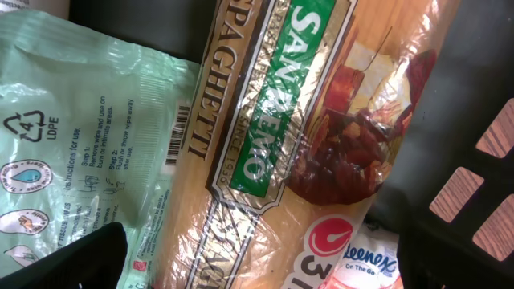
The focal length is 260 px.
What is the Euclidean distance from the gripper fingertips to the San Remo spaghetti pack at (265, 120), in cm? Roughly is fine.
4

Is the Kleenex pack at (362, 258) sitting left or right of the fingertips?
right

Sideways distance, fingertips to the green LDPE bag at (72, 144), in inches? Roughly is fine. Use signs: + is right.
-2

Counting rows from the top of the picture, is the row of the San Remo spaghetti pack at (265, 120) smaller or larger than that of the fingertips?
smaller

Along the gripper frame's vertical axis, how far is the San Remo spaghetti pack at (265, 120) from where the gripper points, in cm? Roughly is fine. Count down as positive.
-4

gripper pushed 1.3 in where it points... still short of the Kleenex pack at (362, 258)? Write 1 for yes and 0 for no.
0

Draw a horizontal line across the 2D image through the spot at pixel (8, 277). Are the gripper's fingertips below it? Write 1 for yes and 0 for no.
0

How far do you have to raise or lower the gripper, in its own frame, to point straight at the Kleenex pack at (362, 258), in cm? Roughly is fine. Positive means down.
3

